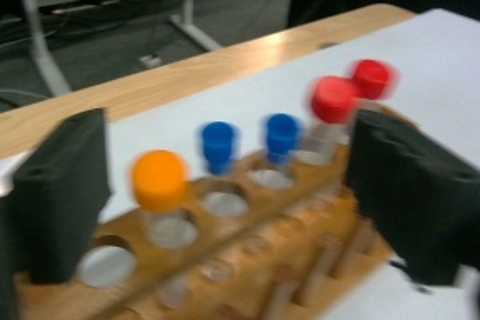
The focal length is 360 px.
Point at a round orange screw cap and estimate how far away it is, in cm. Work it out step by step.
Location: (159, 172)
Opposite edges: (160, 150), (160, 210)
Size in pixels = 210 − 150 = 60 px
Actual size ≈ 2.1 cm
Depth = focal length × actual size / size in pixels = 360 × 2.1 / 60 = 12.6 cm
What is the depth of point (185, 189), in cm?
12.9
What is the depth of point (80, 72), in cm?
159.1
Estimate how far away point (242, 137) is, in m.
0.34
